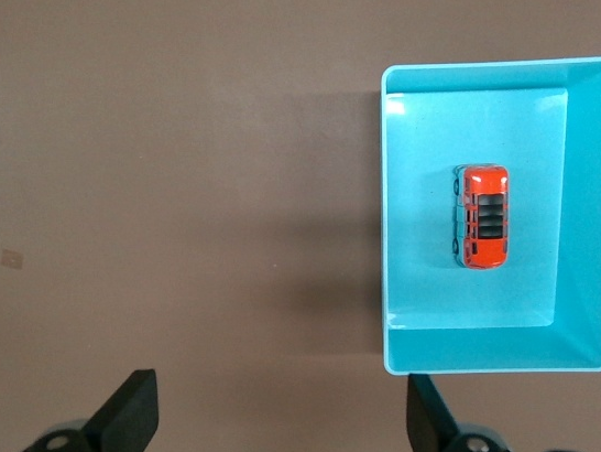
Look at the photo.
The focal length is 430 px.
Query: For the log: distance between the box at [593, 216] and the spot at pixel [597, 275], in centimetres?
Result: 6 cm
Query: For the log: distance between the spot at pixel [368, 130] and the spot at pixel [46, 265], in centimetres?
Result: 45 cm
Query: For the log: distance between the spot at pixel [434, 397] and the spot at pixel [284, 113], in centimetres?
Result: 44 cm
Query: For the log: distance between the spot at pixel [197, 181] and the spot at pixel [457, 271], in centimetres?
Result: 35 cm
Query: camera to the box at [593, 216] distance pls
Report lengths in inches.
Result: 17 in
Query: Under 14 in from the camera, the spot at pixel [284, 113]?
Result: No
